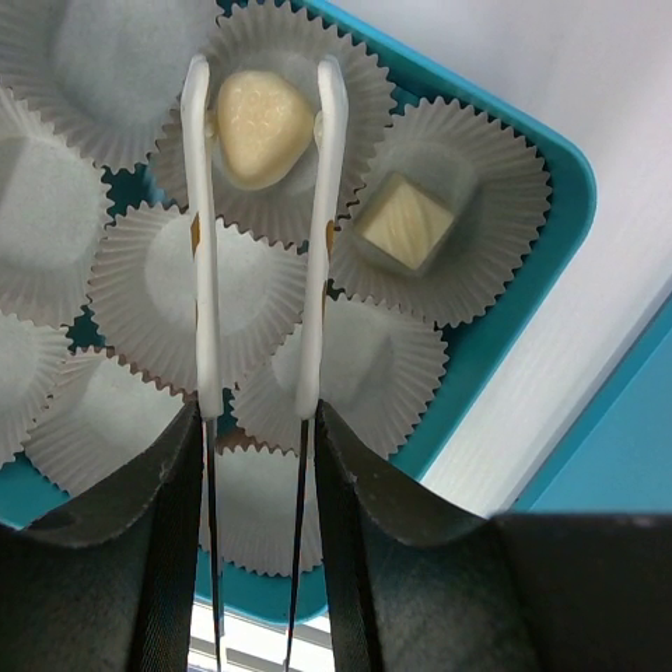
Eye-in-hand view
**What's the distance to the white tweezers at (200, 252) from the camera position?
A) 248 mm B) 136 mm**
B) 136 mm

**Which would the camera see as farther away: the rounded cream choc at (261, 126) or the square cream choc at (405, 224)?
A) the square cream choc B) the rounded cream choc**
A) the square cream choc

**How far back from the lens is the paper cup at (370, 104)?
A) 78 mm B) 164 mm**
B) 164 mm

**Find the true width of the square cream choc at (405, 224).
A) 27 mm B) 15 mm C) 5 mm D) 9 mm**
A) 27 mm

